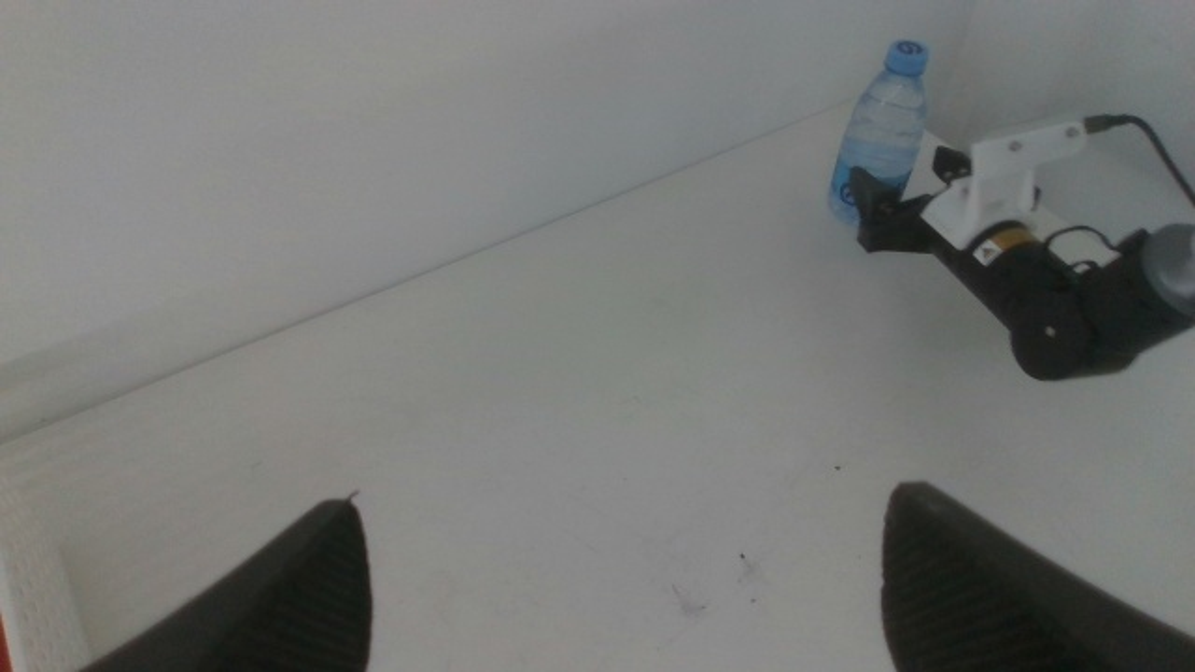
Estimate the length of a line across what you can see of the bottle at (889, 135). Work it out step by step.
True span ≈ 6.1 cm
Edges: (850, 122), (919, 145)
Span in pixels = √((919 - 850)² + (145 - 122)²) = 73 px
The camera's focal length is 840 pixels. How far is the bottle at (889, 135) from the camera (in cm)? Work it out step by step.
Distance from the camera = focal length · true span / span in pixels = 840 · 6.1 / 73 = 70.2 cm
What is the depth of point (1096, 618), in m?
0.080
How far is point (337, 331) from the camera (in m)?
0.679
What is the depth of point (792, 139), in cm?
85.0
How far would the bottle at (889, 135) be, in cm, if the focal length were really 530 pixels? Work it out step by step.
Distance from the camera = focal length · true span / span in pixels = 530 · 6.1 / 73 = 44.3 cm
